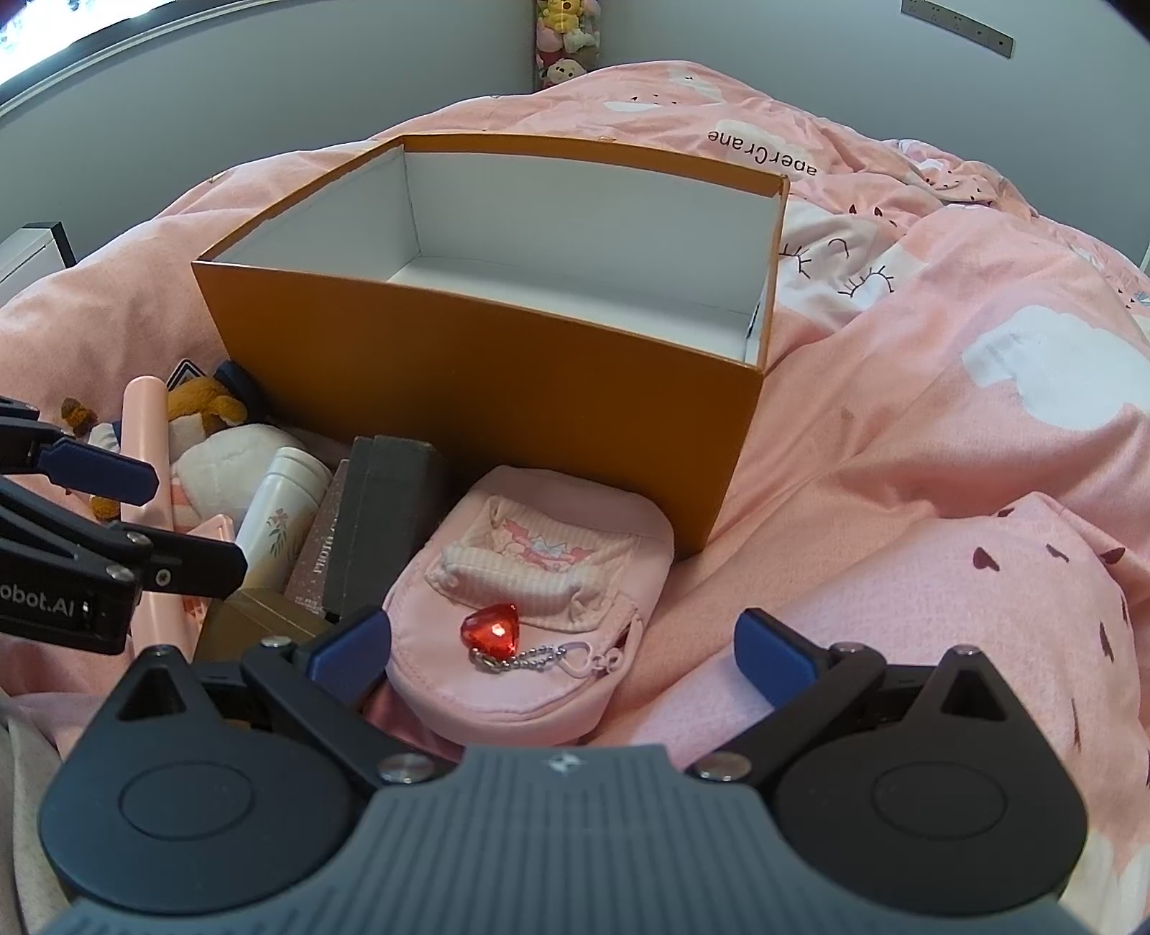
> How far should the jaws open to grab the red heart charm at pixel (489, 631) in meters? No need to be exact. Number only.
0.02
> Please identify which of the red heart charm at pixel (489, 631) and the pink duvet at pixel (944, 478) is nearest the camera.
red heart charm
> Work out how far the orange box at pixel (385, 319) is from the camera's viewpoint. (in meters) No need to be exact. Number only.
0.20
> Could you tell me how far apart the pink pouch at pixel (568, 550) and the orange box at pixel (385, 319) really are in meters? No need to be exact. Number only.
0.12
> Distance from the red heart charm at pixel (489, 631) to the pink duvet at pixel (944, 478) in meters? No need to be exact. Number only.
0.21
